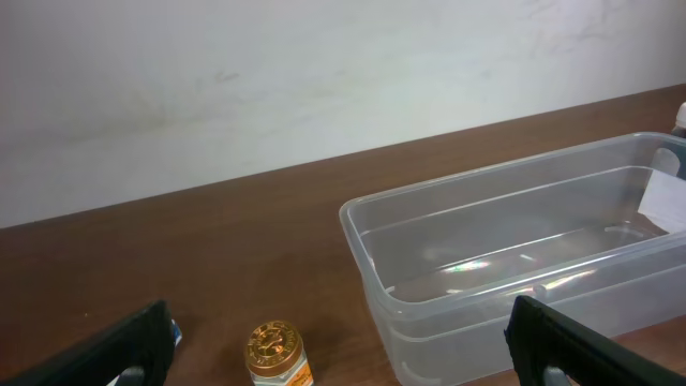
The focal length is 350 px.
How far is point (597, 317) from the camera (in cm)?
23.9
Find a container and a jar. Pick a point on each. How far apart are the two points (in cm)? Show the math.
Container: pixel (553, 225), depth ≈ 35.7 cm
Jar: pixel (277, 365), depth ≈ 22.7 cm
Offset in the image plane ≈ 27.2 cm
Depth offset = 35.7 - 22.7 = 13.0 cm
Total distance = √(offset in the image plane² + depth offset²) = √(27.2² + 13.0²) = 30.1 cm
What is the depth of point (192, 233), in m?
0.478
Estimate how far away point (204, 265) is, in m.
0.412
